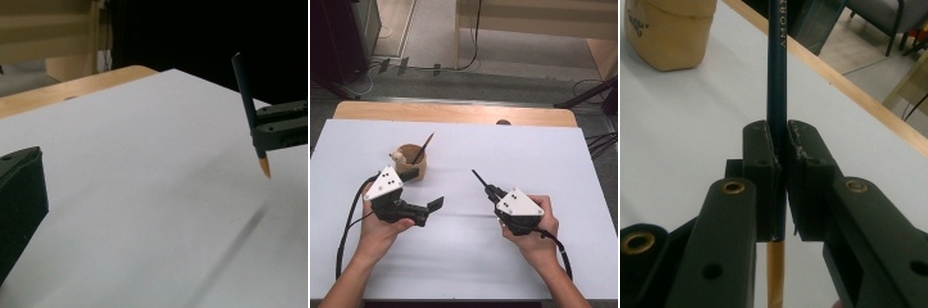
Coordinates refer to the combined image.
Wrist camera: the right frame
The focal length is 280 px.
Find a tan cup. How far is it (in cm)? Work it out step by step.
Pixel: (670, 32)
Edges: (627, 36), (707, 36)
Size in the image = 707 - 627 = 80 px
Physical size ≈ 7.5 cm
Distance from the camera = focal length × physical size / size in the image = 280 × 7.5 / 80 = 26.2 cm
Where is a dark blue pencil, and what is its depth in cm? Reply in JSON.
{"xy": [777, 63], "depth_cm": 8.7}
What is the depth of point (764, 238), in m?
0.081
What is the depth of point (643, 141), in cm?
20.4
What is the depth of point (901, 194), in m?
0.273
